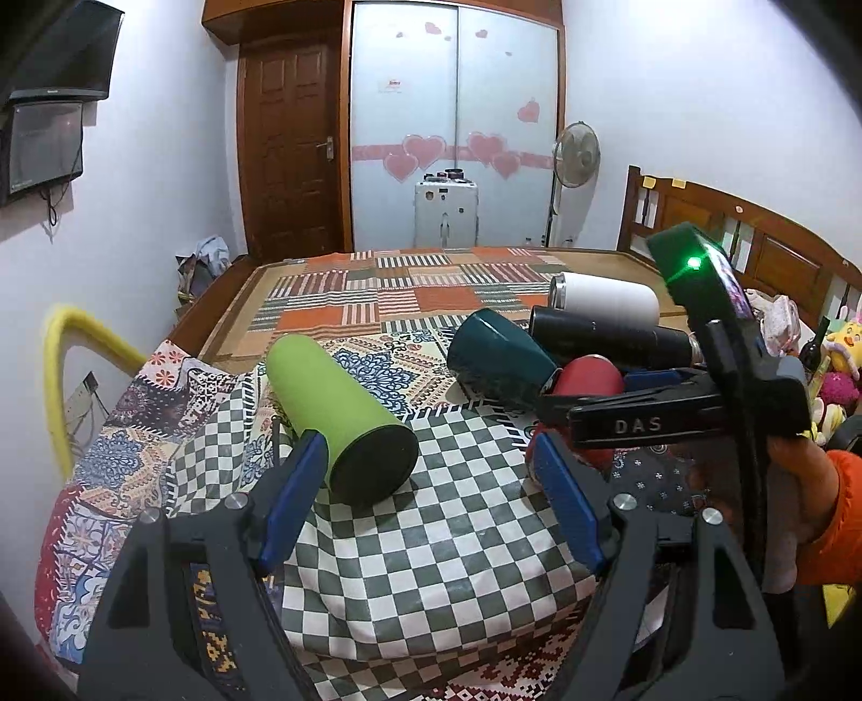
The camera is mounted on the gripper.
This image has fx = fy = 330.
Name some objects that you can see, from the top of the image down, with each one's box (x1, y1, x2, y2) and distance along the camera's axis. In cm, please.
white sliding wardrobe: [350, 0, 559, 250]; 165.0 cm
brown wooden door: [238, 39, 342, 261]; 190.0 cm
standing fan: [543, 122, 600, 246]; 153.8 cm
dark teal tumbler: [447, 308, 558, 408]; 27.2 cm
green cylindrical tumbler: [266, 334, 419, 506]; 18.4 cm

